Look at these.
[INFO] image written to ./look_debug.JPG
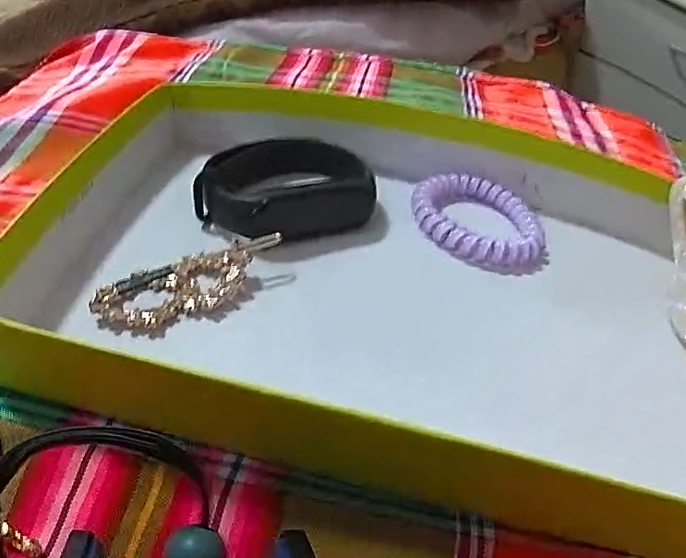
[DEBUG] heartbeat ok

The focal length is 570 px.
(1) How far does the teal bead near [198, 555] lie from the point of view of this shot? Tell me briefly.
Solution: About 4.0 inches from the camera.
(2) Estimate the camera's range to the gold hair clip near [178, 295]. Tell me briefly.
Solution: Roughly 6.7 inches from the viewpoint.
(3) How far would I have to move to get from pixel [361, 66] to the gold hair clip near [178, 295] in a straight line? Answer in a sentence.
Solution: I'd say 8.9 inches.
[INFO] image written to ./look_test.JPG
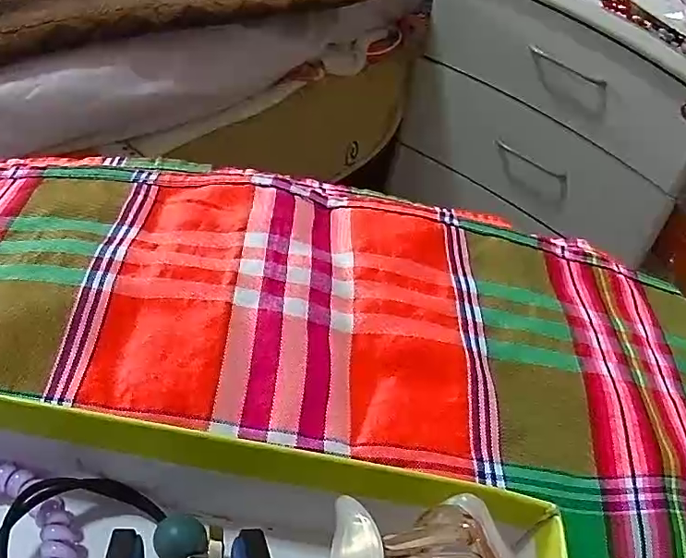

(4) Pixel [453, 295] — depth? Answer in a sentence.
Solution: That's 8.6 inches.
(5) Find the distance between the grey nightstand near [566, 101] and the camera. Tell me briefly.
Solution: Roughly 26.0 inches.
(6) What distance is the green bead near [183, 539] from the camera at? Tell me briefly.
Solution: Looks like 4.6 inches.
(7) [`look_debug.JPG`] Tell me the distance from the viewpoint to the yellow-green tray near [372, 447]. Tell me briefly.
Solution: Close to 4.5 inches.
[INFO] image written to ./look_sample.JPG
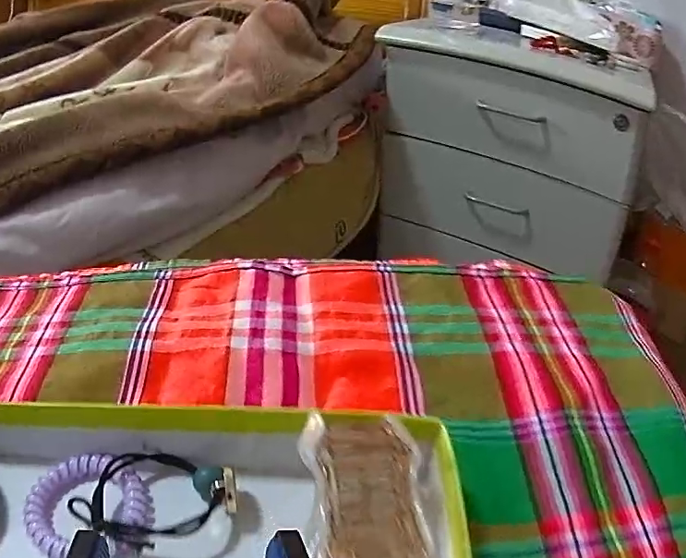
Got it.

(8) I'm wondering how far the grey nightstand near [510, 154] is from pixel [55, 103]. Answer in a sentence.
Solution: It's about 27.8 inches.
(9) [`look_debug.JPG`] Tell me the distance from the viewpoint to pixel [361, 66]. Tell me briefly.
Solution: Estimated at 13.3 inches.
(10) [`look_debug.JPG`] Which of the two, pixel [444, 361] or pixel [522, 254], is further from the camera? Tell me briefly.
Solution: pixel [522, 254]
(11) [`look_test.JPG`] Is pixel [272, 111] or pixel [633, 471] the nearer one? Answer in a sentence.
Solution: Pixel [633, 471] is in front.
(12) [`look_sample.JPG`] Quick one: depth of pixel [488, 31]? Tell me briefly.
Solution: 32.1 inches.
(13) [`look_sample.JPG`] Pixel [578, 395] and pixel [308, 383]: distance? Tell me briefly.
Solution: ~5.5 inches
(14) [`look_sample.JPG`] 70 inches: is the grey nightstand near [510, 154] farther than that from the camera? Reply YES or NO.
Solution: NO
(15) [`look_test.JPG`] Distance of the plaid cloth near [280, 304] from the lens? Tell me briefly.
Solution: 7.5 inches, roughly.
